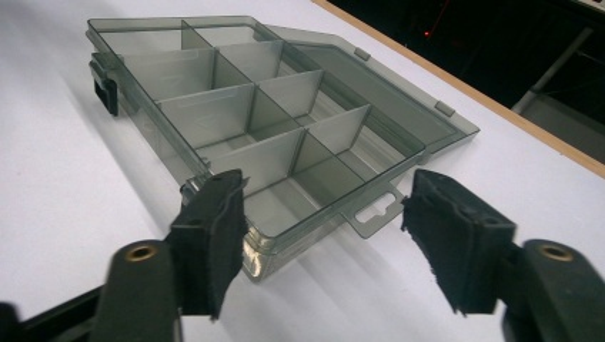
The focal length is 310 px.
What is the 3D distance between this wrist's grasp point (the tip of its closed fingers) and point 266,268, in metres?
0.051

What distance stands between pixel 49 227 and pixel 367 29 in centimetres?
52.6

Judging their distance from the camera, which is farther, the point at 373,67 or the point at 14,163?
the point at 373,67

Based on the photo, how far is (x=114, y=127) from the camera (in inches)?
7.76

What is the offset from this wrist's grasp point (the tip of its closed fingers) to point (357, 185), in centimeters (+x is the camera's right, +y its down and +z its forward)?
(2.0, 0.1, 5.0)

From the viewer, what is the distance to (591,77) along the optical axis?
1.360 m

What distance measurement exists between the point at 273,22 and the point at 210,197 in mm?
368

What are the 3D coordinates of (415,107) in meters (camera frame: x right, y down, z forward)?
(0.118, -0.066, 0.320)

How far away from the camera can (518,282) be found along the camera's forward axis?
6.1 cm

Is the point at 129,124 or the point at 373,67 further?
the point at 373,67

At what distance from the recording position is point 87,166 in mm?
172

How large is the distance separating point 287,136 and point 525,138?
0.306m

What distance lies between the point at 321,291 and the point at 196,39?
196mm

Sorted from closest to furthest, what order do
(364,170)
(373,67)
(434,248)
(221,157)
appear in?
(434,248) < (221,157) < (364,170) < (373,67)

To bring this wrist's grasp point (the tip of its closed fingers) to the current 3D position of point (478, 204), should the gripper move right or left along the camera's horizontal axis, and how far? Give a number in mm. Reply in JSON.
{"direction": "right", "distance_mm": 34}

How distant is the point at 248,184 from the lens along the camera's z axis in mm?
178

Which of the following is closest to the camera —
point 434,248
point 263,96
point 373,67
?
point 434,248

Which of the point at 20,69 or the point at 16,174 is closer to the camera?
the point at 16,174

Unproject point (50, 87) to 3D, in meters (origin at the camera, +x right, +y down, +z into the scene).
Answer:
(-0.169, -0.056, 0.207)

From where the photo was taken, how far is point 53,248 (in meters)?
0.137

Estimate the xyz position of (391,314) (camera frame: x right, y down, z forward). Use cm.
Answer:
(4.6, 7.3, 15.6)

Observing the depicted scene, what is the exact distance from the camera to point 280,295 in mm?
148

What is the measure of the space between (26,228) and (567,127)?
1.827 meters

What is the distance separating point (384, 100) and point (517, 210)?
0.499 feet

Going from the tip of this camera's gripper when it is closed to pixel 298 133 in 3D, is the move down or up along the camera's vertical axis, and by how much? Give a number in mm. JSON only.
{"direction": "up", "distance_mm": 28}

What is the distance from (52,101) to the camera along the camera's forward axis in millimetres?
199

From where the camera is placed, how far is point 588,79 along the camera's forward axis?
53.80 inches
